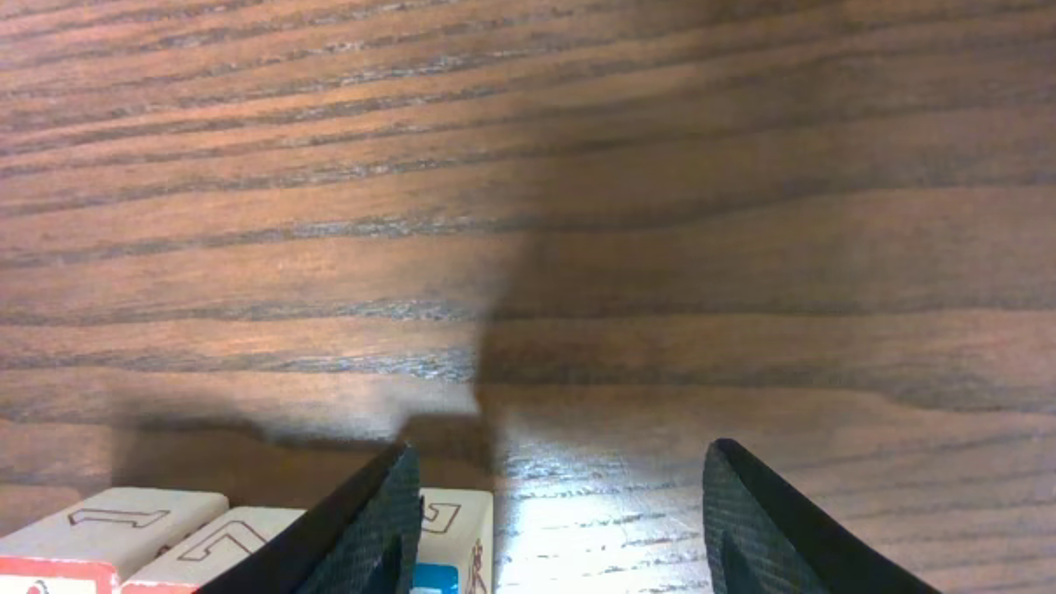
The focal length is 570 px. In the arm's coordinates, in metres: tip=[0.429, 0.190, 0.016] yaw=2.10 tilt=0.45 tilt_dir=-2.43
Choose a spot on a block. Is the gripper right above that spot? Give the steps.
Block: pixel (79, 551)
Going straight down, the gripper lands at: (564, 443)
Error right in the picture: about -0.085 m
Error up in the picture: about -0.014 m
Picture right, in the arm's axes = (cos(yaw), sin(yaw)) = (cos(2.10), sin(2.10)) = (-0.505, 0.863)
Picture up, in the arm's axes = (-sin(yaw), cos(yaw)) = (-0.863, -0.505)
Move = error right * picture right + error up * picture up = -0.085 * (-0.505, 0.863) + (-0.014) * (-0.863, -0.505) = (0.055, -0.066) m
New position = tip + move = (0.429, 0.190) + (0.055, -0.066) = (0.484, 0.124) m
Length of the move = sqrt(0.055^2 + (-0.066)^2) = 0.086 m
Lined up (within 0.02 m)? 0.086 >= 0.02, so no
